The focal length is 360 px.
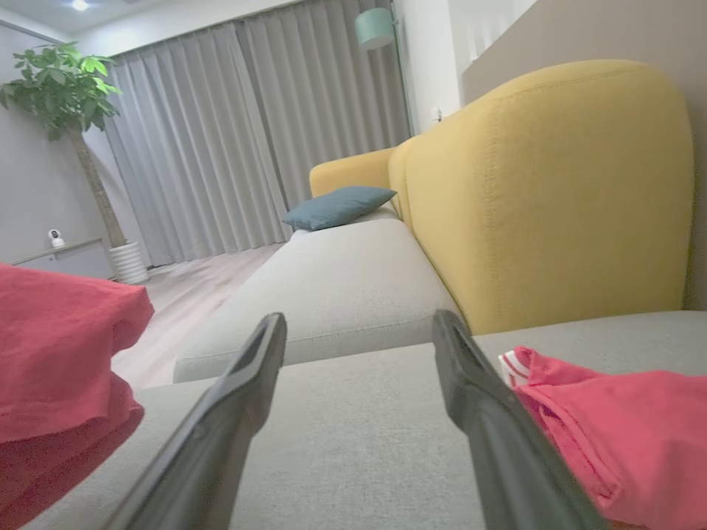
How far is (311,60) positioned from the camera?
11.400 ft

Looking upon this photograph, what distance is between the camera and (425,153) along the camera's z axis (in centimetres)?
98.2

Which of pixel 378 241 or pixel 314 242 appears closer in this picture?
pixel 378 241

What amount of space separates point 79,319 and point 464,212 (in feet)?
1.666

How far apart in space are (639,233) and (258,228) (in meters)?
3.662

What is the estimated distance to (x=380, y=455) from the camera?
267mm

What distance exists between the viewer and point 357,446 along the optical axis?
281mm

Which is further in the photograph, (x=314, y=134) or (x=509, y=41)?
(x=314, y=134)

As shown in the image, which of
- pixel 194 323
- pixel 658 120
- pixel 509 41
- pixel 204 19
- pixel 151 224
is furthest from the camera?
pixel 151 224

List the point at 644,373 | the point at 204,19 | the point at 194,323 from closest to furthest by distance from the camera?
the point at 644,373
the point at 194,323
the point at 204,19

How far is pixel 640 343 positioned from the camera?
1.171 ft

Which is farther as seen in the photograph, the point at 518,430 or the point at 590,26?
the point at 590,26

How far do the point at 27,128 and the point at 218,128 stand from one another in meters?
1.484

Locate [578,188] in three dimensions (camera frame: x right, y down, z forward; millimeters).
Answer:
(297, -100, 483)

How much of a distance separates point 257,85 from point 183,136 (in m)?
0.882

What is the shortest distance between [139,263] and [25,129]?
1.287 m

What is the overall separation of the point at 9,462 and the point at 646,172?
26.67 inches

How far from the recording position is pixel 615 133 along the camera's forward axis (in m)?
0.468

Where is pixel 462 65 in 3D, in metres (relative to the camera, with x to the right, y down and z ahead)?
(0.477, -0.872, 1.651)

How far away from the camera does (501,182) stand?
1.646 ft

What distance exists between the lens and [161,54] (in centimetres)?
347.4

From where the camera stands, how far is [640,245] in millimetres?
498

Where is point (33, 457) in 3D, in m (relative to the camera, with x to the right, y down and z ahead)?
(-0.172, 0.103, 0.181)
